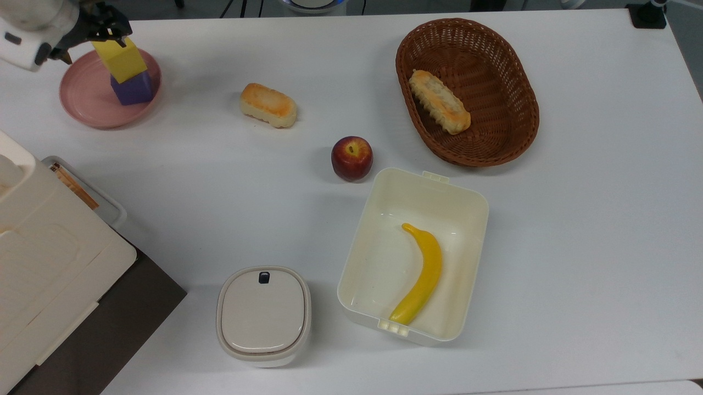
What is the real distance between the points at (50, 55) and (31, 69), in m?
0.159
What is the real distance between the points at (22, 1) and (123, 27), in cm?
21.2
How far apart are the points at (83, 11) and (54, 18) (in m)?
0.085
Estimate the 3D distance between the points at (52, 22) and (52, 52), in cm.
16.9
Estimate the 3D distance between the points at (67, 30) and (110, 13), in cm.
9.5
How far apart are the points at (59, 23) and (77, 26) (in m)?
0.050
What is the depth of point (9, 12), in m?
0.562
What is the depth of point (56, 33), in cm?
63.8
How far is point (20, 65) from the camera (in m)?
0.630
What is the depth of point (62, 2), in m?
0.616
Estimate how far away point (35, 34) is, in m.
0.619
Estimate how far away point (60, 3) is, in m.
0.613
